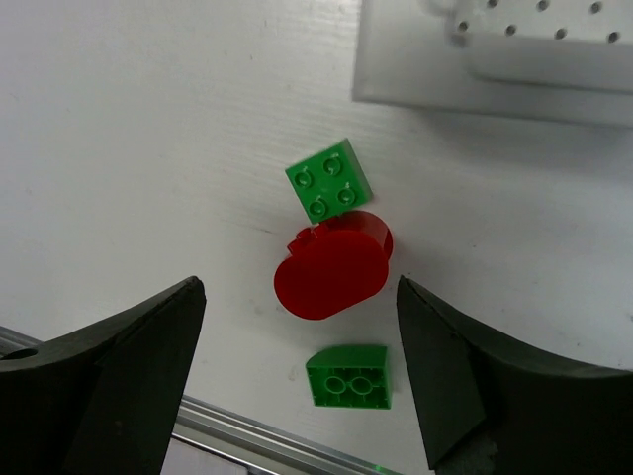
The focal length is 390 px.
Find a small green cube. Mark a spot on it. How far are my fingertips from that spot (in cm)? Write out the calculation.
Where the fingertips would meet: pixel (300, 286), depth ≈ 14.9 cm
Small green cube: pixel (330, 185), depth ≈ 19.0 cm
Forward = object depth − fingertip depth = 19.0 − 14.9 = 4.1 cm
Right of the fingertips ≈ 1.3 cm
Down from the fingertips ≈ -4.5 cm
Straight-line distance = √(forward² + right² + down²) = √(4.1² + 1.3² + (-4.5)²) = 6.2 cm
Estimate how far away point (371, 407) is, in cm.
23.0
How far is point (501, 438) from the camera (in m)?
0.068
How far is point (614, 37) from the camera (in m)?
0.139
